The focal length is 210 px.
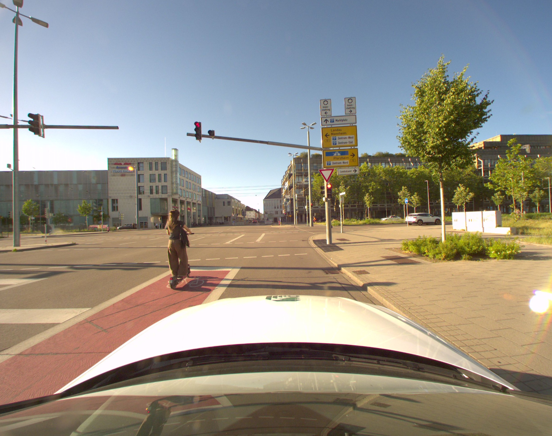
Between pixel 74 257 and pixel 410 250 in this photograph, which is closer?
pixel 410 250

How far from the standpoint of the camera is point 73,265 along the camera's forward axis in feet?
22.9

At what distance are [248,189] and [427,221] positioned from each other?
27.2 meters

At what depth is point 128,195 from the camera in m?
60.6

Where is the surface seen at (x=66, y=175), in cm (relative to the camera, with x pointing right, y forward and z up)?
(-6140, 5951, 1159)

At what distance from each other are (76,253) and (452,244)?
1547 cm

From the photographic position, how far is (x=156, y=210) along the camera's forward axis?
61387 millimetres

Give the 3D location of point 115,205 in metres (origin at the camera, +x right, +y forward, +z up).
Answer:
(-48.41, 60.65, 3.19)

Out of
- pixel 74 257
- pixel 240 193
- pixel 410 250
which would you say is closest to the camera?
pixel 410 250

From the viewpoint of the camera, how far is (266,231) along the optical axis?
2236 cm

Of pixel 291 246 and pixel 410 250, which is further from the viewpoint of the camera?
pixel 291 246

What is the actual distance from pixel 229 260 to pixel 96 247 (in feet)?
31.7

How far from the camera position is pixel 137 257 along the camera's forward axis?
826cm

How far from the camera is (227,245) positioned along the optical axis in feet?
38.1

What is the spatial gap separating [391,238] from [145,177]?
6853cm

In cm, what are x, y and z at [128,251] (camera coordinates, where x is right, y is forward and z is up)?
(-731, 999, -167)

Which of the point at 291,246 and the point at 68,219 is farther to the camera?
the point at 68,219

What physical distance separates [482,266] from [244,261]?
6.71 m

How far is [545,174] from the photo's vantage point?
62203 millimetres

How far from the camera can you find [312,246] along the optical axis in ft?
34.8

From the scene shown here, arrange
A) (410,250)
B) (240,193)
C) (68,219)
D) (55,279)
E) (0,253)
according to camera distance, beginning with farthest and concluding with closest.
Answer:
(68,219)
(240,193)
(0,253)
(410,250)
(55,279)

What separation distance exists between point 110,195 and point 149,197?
35.2 ft

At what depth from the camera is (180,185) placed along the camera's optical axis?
6918cm
